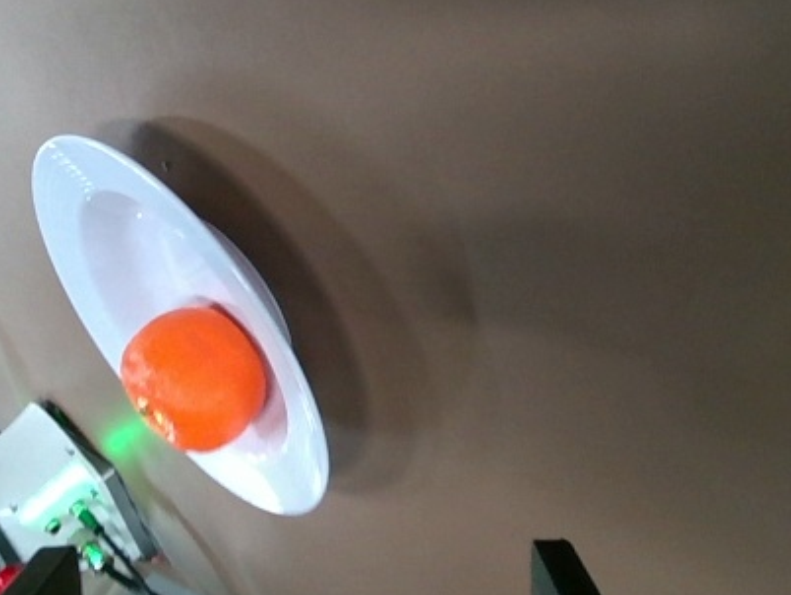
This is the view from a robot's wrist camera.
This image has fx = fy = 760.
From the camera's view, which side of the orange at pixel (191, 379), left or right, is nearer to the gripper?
Right
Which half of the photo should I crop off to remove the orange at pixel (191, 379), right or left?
Left
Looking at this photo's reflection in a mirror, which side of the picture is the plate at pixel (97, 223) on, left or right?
Right
